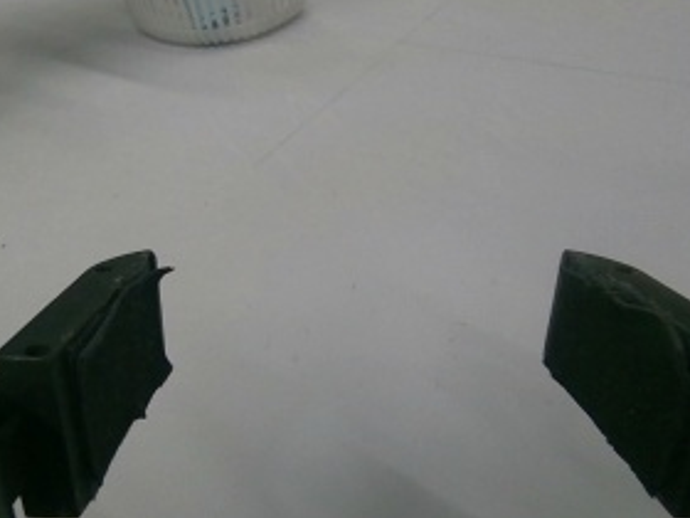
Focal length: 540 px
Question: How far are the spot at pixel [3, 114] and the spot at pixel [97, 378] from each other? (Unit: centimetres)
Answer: 28.8 centimetres.

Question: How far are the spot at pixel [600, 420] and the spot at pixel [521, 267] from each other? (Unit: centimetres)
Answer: 9.5 centimetres.

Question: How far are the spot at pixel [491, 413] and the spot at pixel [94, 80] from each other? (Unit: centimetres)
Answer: 29.3 centimetres.

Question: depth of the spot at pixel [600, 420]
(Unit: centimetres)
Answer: 9.0 centimetres.

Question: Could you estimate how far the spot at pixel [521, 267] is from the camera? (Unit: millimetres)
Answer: 180 millimetres.

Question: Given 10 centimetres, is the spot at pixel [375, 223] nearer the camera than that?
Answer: No.

